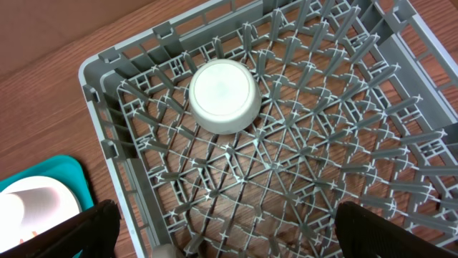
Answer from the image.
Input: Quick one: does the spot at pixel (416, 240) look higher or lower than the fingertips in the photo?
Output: lower
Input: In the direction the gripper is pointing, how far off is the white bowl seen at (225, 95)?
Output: ~25.1 cm
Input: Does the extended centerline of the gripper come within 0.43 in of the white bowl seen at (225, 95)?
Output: no
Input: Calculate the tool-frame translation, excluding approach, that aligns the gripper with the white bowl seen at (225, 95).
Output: 0.4 cm to the left / 2.5 cm down
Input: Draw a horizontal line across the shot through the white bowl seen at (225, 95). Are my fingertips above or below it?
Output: below
